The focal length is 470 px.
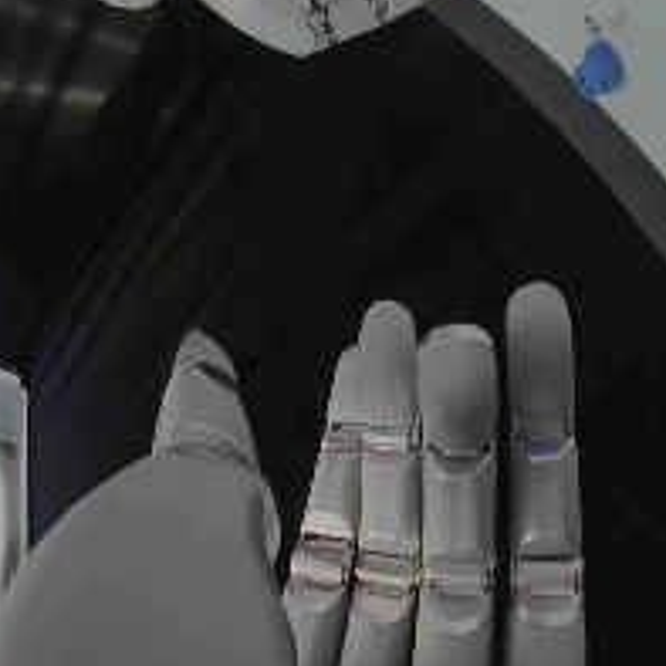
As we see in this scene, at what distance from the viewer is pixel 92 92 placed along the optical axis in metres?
0.993

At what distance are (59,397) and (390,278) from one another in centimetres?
115.2

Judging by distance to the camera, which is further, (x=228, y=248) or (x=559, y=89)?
(x=228, y=248)

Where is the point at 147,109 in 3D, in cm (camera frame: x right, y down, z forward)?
(-45.2, -47.9, 108.5)

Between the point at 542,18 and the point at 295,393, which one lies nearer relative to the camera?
the point at 542,18

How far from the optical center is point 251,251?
2.658ft

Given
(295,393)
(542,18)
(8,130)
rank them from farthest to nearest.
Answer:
(8,130)
(295,393)
(542,18)

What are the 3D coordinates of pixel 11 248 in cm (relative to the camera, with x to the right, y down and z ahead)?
(-96.0, -25.4, 118.0)

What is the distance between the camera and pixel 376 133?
0.663 metres

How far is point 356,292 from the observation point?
63.2 cm

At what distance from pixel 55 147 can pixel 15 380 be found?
0.835 m

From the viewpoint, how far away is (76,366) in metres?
1.204

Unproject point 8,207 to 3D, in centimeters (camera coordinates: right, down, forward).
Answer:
(-89.8, -33.3, 109.0)

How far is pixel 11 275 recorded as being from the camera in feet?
4.071

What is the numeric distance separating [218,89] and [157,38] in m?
0.175

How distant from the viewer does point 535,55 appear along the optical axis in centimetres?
32.4

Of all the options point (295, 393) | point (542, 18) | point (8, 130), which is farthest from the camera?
point (8, 130)

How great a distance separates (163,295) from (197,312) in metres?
0.157

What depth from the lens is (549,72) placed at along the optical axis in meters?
0.319

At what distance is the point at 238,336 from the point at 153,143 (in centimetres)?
64.4

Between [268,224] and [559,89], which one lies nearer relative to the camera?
[559,89]

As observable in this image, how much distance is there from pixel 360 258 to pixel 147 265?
25.26 inches

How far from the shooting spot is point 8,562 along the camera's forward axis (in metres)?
1.119
